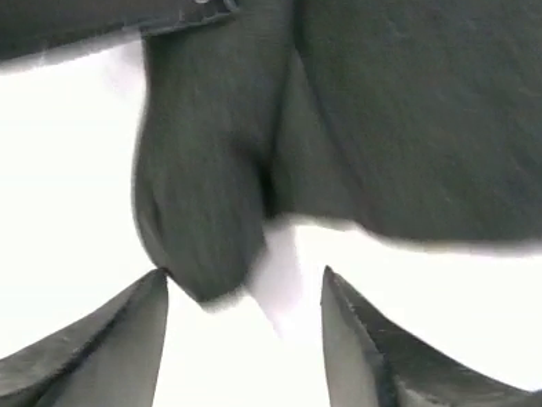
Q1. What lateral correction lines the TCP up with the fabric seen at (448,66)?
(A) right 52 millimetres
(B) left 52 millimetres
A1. (A)

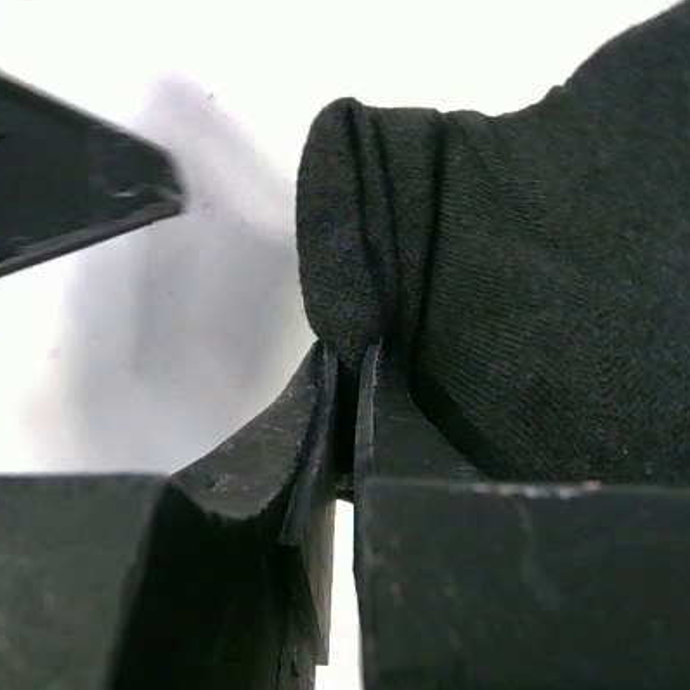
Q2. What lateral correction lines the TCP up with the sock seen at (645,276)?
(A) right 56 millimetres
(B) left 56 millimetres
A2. (A)

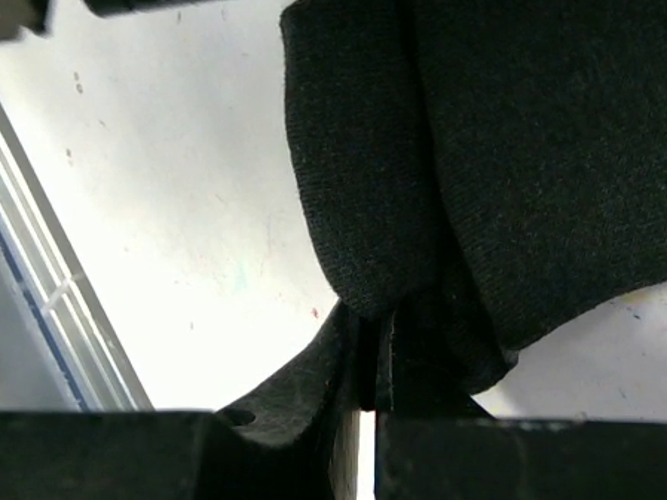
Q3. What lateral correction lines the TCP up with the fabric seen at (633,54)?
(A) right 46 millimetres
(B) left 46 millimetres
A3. (A)

